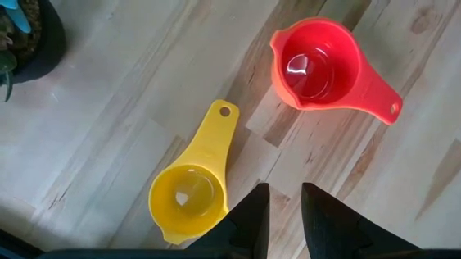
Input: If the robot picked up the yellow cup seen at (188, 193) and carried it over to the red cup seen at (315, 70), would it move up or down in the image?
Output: Up
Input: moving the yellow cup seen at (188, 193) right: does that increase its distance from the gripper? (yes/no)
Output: No
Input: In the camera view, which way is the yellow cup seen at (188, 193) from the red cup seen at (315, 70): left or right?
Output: Left
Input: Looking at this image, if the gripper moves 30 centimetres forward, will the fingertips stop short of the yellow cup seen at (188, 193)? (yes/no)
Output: No
